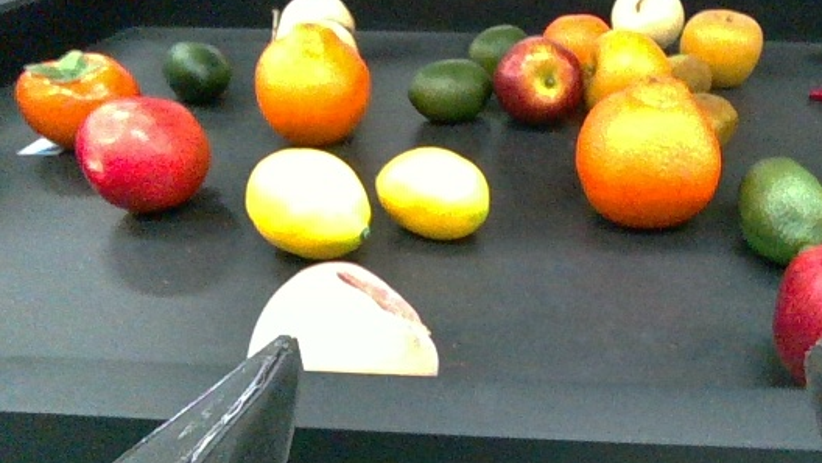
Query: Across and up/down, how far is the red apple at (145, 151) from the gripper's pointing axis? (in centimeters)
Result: Go 24.9 cm to the left and 9.9 cm down.
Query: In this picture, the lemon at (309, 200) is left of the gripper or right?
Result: The answer is left.
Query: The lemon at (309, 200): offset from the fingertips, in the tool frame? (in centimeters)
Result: Using the gripper's own axes, the move from the fingertips to the lemon at (309, 200) is 12.5 cm to the left, 10.9 cm down and 25.9 cm forward.
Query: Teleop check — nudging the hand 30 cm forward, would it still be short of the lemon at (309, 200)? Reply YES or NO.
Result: NO
